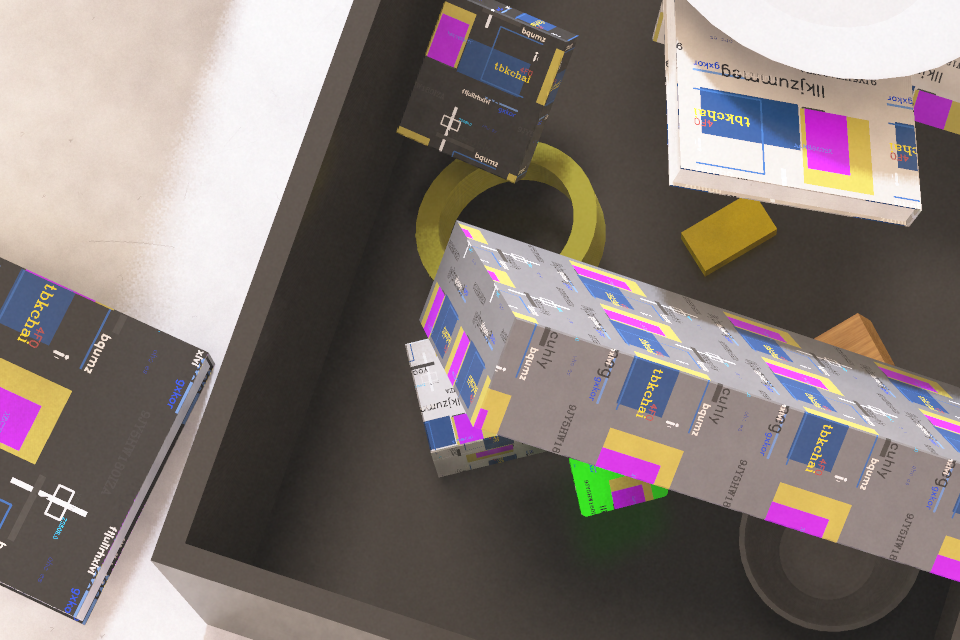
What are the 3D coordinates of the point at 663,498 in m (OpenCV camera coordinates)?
(0.103, 0.100, 1.882)

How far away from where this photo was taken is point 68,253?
1.935 metres

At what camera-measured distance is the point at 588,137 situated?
1933 mm

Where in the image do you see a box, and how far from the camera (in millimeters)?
(698, 399), 1572 millimeters

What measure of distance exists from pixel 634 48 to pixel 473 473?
26.6cm

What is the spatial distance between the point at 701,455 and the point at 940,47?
293 mm

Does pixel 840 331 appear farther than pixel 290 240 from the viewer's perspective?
Yes

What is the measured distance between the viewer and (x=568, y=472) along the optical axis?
1.888m

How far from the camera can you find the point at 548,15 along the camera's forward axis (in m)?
1.951

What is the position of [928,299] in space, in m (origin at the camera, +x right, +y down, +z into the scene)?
(0.254, -0.012, 1.901)

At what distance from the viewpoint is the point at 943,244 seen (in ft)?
6.259

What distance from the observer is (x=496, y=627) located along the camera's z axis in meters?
1.869

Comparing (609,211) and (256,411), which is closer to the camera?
(256,411)

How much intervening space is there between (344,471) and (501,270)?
0.286 meters

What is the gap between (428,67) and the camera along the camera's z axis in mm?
1824

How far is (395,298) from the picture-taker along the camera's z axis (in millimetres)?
1916

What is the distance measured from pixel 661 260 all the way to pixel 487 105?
15.9 cm
